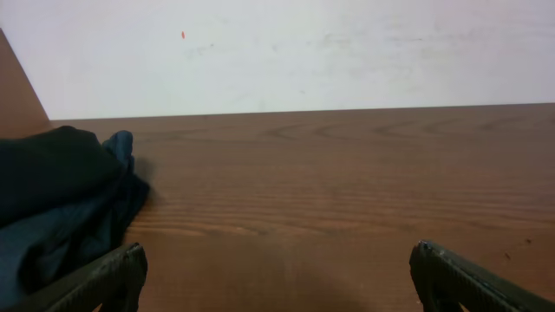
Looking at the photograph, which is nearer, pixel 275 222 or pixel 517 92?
pixel 275 222

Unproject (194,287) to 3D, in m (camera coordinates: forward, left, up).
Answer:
(0.269, 0.082, -0.126)

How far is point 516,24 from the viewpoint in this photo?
516 millimetres

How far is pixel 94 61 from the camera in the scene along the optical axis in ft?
1.90

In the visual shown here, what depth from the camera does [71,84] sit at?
60.7 cm

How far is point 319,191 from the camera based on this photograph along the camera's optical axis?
0.38 m

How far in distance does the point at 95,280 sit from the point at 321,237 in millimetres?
267

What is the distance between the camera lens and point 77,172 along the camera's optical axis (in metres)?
0.26

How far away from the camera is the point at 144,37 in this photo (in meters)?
0.55

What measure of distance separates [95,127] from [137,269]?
62.1cm

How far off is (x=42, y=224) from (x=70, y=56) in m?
0.49

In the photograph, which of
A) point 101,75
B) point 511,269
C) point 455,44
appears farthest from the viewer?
point 101,75

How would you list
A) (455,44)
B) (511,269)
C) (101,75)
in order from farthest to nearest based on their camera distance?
(101,75) > (455,44) > (511,269)

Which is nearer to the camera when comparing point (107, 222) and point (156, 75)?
point (107, 222)

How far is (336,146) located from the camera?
48.2 centimetres

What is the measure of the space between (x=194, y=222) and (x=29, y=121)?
540mm

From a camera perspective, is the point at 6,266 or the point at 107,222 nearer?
the point at 6,266

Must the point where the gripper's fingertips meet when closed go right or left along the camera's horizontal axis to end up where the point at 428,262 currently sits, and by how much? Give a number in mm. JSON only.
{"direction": "right", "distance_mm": 46}

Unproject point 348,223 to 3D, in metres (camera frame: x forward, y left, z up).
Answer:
(0.329, -0.080, -0.078)

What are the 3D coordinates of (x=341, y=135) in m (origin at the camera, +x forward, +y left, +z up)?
(0.511, -0.111, 0.038)

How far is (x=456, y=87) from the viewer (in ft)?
1.89

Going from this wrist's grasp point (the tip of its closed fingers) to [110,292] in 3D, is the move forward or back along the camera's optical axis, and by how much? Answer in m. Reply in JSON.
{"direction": "back", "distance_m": 0.019}

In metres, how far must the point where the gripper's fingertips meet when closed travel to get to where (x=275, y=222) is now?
0.24

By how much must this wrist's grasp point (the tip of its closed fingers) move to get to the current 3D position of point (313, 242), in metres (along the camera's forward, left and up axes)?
(0.213, -0.037, -0.060)

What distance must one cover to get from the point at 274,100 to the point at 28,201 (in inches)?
17.72

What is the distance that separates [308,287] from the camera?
0.26 metres

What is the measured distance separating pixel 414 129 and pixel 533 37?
289 mm
